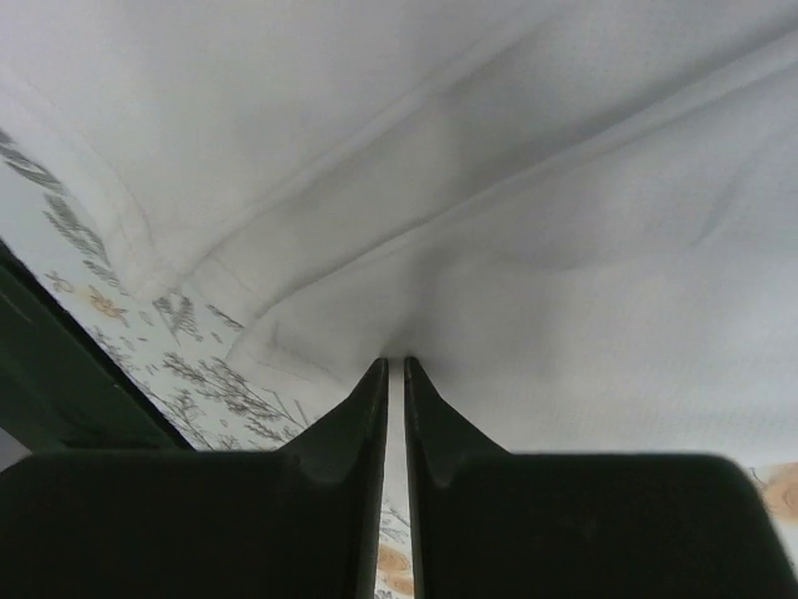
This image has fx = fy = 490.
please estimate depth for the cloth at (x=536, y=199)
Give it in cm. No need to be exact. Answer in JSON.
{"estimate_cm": 10}
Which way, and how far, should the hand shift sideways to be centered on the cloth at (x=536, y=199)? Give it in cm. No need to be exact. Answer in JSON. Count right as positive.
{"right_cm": 3}
